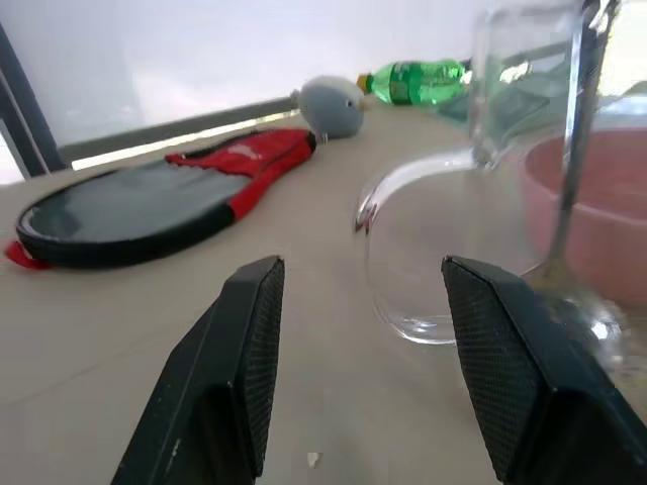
Pixel x=288, y=137 vs pixel x=438, y=65: is the first one nearer the camera? Return a boolean.
true
How far back from the lens is pixel x=372, y=82 in cm? Tell me briefly.
Somewhere near 61.7 centimeters.
What's the depth of pixel x=39, y=91 in this frame in cm? Answer in a sentence.
It's 58.8 centimeters away.
In terms of depth, which comes first from the camera: pixel x=9, y=121 or pixel x=166, y=195? Tell me briefly.
Closer: pixel x=166, y=195
If you measured straight from pixel x=438, y=65 to pixel x=288, y=137 with a ruler, what would you get in cm? Tell me briefly.
Looks like 29.2 centimeters.
